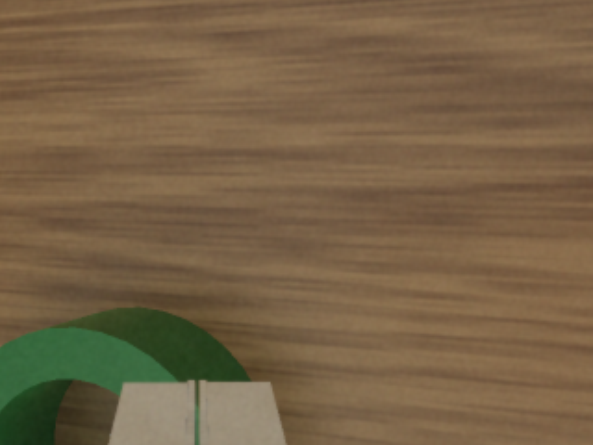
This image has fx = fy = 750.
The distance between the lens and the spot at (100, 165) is 29.2 cm.
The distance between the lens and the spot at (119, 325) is 25.4 cm.
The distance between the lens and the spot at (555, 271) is 25.3 cm.
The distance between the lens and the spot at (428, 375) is 26.4 cm.
